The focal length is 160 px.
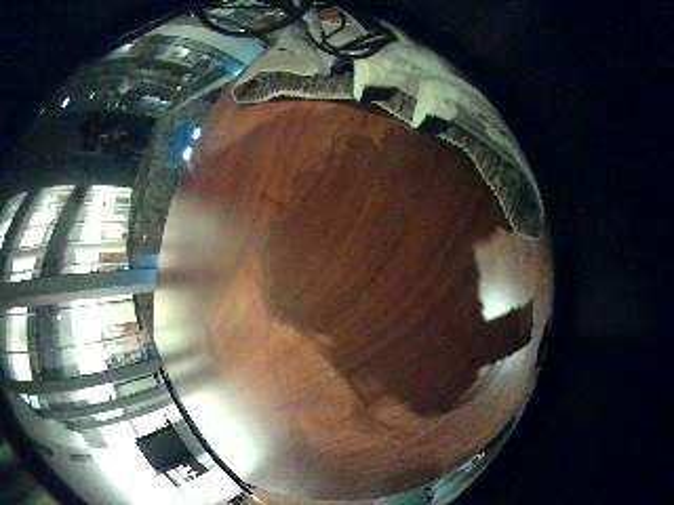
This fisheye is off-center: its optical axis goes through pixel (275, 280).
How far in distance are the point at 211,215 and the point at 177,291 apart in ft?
0.521

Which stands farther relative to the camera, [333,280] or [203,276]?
[203,276]

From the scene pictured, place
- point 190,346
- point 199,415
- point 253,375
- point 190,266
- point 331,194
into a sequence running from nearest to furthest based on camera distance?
point 331,194
point 253,375
point 190,266
point 190,346
point 199,415

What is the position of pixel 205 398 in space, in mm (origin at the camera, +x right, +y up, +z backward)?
(-129, -223, -235)

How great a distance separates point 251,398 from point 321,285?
5.92 inches

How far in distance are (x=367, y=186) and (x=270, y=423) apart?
0.229 metres

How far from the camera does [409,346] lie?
0.214ft

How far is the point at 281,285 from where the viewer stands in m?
0.116

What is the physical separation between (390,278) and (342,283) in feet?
0.090

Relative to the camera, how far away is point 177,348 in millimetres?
292

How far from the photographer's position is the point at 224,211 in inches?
6.09

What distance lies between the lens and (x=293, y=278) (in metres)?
0.109

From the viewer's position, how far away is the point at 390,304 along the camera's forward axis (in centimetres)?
7.2

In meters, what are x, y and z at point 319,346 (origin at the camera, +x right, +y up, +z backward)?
(0.030, -0.045, -0.099)

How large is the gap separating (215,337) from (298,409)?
122 mm

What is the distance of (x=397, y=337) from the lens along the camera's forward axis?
0.229 feet

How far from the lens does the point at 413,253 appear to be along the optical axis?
6.3 centimetres

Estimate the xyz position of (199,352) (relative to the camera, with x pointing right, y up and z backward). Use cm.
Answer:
(-11.8, -11.4, -21.9)

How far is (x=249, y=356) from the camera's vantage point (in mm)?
143

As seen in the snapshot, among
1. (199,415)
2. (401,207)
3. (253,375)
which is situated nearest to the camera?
(401,207)

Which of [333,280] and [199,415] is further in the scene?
[199,415]
